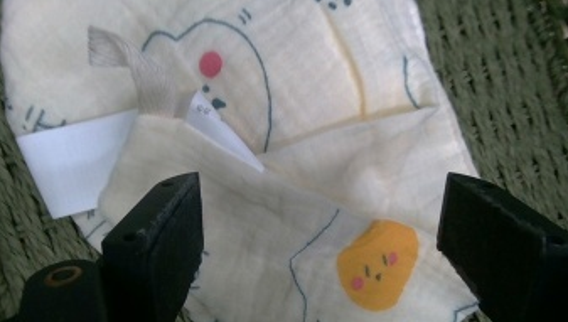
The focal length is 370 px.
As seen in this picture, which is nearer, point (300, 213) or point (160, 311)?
point (160, 311)

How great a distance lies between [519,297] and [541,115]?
0.13 m

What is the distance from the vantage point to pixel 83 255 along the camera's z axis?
0.15 meters

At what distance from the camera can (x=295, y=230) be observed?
0.463 ft

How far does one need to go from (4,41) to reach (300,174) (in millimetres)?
128

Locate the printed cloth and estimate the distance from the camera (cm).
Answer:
(270,140), 14.6 cm

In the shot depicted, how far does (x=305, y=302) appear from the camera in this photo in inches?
5.53

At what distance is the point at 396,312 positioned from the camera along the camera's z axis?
140 millimetres

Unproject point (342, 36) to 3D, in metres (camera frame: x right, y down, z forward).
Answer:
(0.023, -0.048, 0.142)

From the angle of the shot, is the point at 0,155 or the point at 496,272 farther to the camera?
the point at 0,155

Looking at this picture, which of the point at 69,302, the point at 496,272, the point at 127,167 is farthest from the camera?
the point at 127,167

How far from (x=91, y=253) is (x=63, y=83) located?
70 mm

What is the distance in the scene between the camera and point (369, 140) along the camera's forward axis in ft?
0.47

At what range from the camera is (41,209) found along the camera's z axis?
0.488 feet

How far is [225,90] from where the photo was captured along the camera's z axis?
0.15 m

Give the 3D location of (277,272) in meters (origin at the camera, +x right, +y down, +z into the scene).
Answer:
(-0.003, 0.044, 0.143)

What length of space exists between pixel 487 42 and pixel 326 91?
84 millimetres

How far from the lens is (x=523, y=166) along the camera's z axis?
16.6 cm
